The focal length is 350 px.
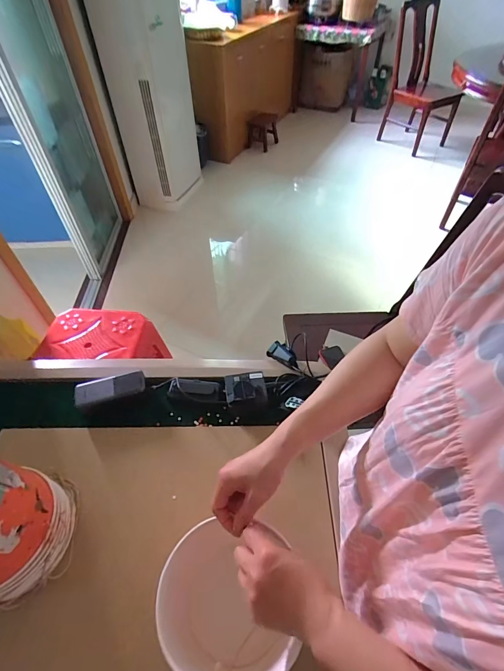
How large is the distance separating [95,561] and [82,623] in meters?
0.071

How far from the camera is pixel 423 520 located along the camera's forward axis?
0.988ft

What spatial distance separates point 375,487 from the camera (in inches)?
14.92

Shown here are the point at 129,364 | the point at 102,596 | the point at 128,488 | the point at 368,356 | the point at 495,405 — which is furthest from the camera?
the point at 129,364

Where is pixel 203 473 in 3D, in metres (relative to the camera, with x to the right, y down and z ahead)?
(-0.085, 0.241, 0.605)

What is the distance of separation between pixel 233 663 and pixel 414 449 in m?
0.379

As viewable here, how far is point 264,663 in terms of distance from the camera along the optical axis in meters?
0.439

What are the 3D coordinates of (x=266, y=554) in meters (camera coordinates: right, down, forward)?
(0.015, 0.229, 0.362)

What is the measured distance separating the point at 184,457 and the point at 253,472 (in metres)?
0.249

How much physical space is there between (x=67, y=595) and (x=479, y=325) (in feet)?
2.013

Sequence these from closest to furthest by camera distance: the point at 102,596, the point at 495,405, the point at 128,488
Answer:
the point at 495,405, the point at 102,596, the point at 128,488

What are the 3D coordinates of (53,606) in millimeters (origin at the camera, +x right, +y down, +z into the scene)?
(-273, 373, 477)

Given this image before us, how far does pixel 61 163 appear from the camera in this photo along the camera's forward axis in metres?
1.903

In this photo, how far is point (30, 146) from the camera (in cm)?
172.8

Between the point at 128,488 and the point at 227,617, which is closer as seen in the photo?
the point at 227,617

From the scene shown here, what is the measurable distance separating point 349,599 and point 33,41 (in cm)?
250.5

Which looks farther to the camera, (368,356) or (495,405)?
(368,356)

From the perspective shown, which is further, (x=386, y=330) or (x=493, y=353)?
(x=386, y=330)

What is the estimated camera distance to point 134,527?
1.802ft

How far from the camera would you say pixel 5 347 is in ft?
3.735

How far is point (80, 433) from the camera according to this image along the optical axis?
2.090 feet

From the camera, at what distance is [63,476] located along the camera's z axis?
1.932 feet

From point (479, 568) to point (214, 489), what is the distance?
43.1cm
